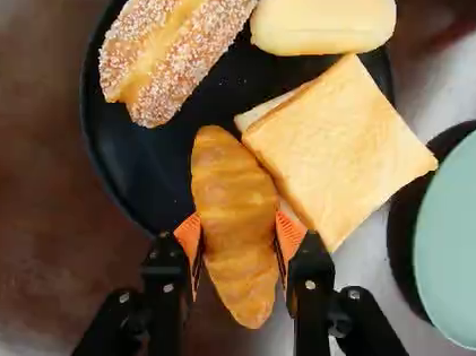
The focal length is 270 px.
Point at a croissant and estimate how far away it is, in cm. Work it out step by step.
Position in the image: (235, 192)
Opposite edges: (223, 130), (258, 328)
Apparent span = sqrt((258 - 223)**2 + (328 - 130)**2) = 201 px
Real span ~ 13.7 cm
Distance = focal length * real span / apparent span = 270 * 13.7 / 201 = 18.4 cm
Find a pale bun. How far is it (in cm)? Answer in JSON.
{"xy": [326, 5], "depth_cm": 17.7}
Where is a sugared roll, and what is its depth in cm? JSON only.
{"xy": [178, 26], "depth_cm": 15.5}
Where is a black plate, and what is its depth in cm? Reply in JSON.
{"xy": [110, 140], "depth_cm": 19.9}
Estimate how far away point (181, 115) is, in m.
0.212
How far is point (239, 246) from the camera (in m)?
0.165
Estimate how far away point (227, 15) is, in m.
0.163
